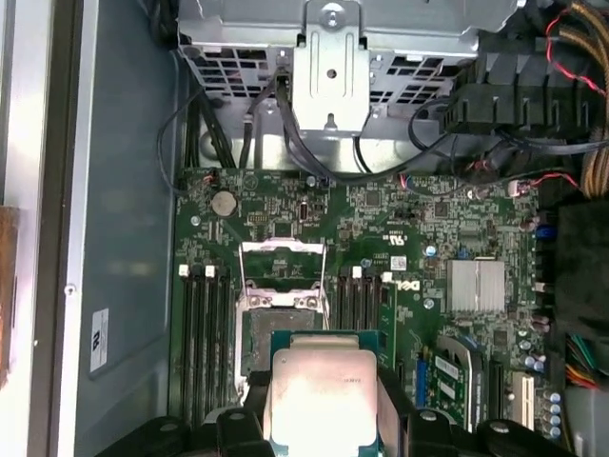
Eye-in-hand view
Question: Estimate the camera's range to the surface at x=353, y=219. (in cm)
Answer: 31.4 cm, roughly.

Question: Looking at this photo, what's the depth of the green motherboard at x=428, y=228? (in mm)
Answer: The depth is 316 mm.

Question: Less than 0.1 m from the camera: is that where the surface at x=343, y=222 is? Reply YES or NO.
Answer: NO

